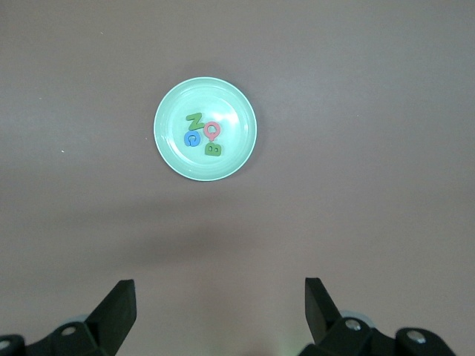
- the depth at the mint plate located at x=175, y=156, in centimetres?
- 57.3 centimetres
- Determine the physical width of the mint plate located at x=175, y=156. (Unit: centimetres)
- 19.9 centimetres
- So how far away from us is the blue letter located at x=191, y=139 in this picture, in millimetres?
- 574 millimetres
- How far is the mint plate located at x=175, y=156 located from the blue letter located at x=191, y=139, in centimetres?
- 4.8 centimetres
